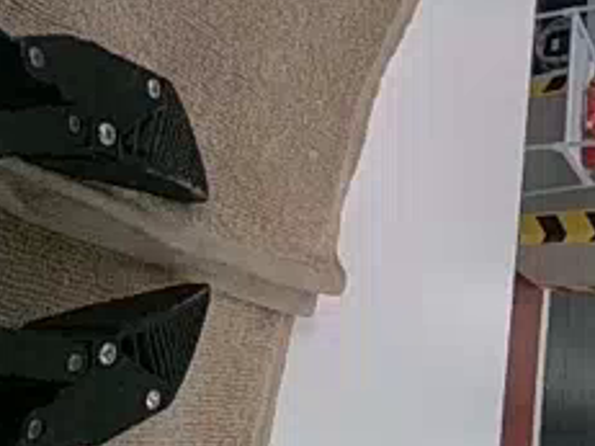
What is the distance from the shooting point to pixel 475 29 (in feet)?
1.40

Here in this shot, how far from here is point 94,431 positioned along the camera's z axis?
144mm

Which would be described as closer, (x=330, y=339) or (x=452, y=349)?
(x=330, y=339)

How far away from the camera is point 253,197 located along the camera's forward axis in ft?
0.74

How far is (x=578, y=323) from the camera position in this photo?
3314 mm

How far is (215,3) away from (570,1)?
2.59 m

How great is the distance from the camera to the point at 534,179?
205.7 centimetres

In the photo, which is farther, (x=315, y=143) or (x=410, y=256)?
(x=410, y=256)

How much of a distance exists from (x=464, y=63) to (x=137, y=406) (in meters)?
0.35

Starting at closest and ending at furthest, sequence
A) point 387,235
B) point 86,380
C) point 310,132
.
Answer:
point 86,380
point 310,132
point 387,235

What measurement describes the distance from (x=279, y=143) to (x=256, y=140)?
0.037 feet

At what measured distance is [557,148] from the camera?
1.68 metres

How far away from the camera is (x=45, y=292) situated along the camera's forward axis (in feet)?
0.61

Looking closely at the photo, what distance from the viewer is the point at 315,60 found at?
0.812 feet

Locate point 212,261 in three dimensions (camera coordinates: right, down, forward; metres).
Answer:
(-0.029, 0.014, 0.209)

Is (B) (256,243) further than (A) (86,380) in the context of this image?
Yes

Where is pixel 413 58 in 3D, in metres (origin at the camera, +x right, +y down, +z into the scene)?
(0.075, -0.107, 0.358)

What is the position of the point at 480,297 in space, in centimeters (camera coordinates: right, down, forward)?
(13.6, 5.6, 39.9)

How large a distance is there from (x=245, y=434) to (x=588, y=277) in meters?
2.51

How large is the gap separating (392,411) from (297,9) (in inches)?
8.49

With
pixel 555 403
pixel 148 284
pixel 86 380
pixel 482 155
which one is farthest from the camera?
pixel 555 403

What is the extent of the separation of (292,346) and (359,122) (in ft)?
0.36

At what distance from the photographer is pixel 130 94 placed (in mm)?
158
